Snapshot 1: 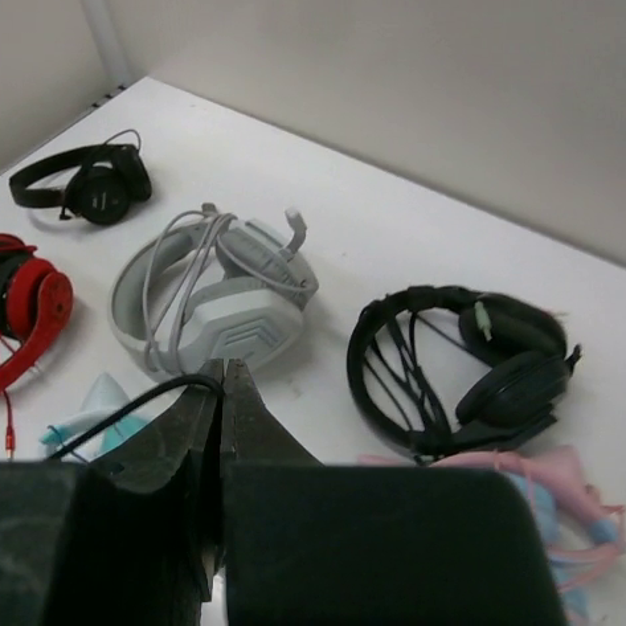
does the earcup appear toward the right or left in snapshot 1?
Right
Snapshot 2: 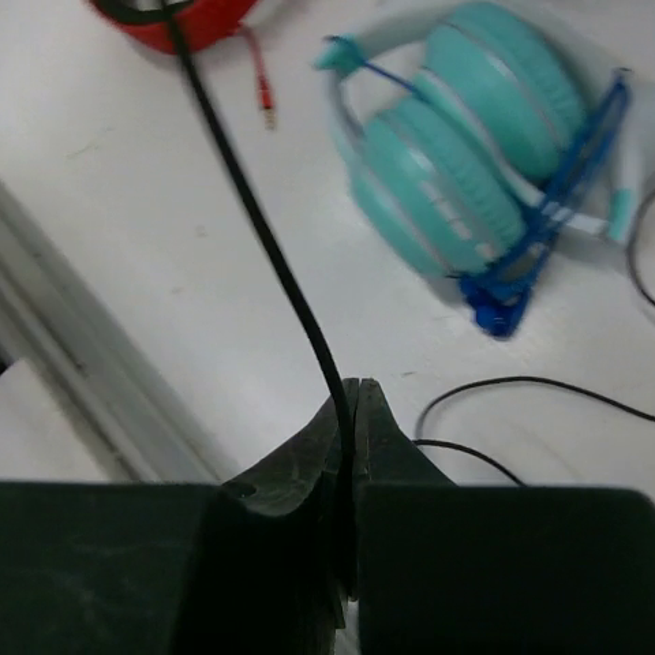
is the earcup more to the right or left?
Right
